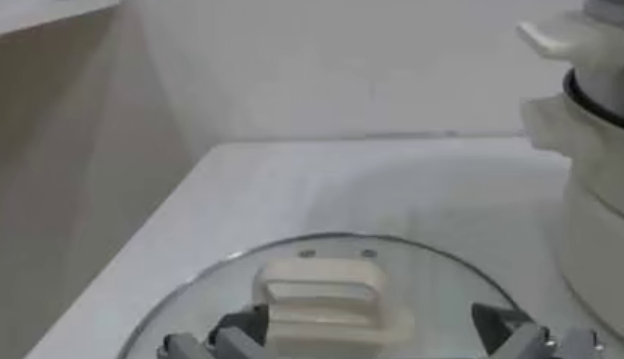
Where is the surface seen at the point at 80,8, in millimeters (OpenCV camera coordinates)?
(-261, -194, 595)

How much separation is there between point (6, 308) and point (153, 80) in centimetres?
56.1

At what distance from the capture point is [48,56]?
2.379 feet

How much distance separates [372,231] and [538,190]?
0.19 m

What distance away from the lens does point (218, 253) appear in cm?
47.7

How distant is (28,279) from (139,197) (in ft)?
0.97

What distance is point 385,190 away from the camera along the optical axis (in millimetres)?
554

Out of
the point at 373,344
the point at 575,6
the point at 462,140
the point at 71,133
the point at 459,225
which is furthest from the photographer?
the point at 71,133

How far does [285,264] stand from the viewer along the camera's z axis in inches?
12.77

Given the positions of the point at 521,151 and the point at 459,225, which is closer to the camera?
the point at 459,225

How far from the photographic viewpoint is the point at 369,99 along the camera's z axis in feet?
2.21

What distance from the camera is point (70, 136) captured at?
773 mm

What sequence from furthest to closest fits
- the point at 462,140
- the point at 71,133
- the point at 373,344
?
the point at 71,133 > the point at 462,140 > the point at 373,344

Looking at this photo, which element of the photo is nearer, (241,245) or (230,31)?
(241,245)

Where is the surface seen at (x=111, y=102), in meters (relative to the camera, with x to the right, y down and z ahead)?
(-0.282, -0.109, 0.739)

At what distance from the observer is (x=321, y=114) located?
69.5 centimetres

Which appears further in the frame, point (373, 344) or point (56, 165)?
point (56, 165)

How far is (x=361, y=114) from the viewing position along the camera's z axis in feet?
2.25

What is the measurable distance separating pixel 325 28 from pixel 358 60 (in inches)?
2.25

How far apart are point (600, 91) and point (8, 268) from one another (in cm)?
95.4

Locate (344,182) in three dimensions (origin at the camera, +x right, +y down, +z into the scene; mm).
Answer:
(38, 4, 580)

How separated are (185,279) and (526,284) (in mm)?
284

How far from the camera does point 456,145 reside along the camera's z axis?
0.65 metres
